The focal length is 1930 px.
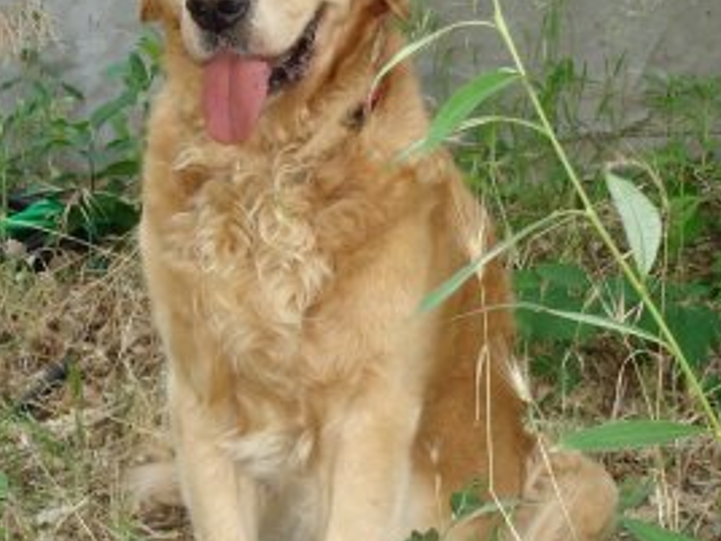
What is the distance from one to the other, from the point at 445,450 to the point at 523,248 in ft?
4.04

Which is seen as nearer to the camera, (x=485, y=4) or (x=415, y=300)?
(x=415, y=300)

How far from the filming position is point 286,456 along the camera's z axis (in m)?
3.09

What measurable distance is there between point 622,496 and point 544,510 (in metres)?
0.15

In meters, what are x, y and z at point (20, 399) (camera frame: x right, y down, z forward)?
(-0.74, 0.28, 4.21)

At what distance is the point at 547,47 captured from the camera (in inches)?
194

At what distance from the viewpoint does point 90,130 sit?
4.90 metres

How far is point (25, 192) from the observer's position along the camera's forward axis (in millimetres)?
4939

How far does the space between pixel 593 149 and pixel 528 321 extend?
1394 mm

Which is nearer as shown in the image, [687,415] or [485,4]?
[687,415]

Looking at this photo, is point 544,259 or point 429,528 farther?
point 544,259

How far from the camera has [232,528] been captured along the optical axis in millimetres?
3091

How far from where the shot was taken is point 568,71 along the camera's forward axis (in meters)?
4.44

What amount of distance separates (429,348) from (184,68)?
0.60 meters

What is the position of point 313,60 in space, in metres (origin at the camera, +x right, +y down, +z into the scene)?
(-0.07, -0.33, 3.05)

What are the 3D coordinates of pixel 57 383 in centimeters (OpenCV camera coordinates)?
(-68, 26, 436)

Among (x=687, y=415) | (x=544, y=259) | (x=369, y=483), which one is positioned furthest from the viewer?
(x=544, y=259)

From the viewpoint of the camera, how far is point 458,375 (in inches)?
128

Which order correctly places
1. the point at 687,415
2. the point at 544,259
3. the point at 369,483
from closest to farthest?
the point at 369,483 < the point at 687,415 < the point at 544,259

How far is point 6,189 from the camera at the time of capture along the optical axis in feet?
15.8

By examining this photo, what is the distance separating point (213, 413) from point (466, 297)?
464 mm

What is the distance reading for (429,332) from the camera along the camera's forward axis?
3.03 m

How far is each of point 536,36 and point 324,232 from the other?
2.23 metres
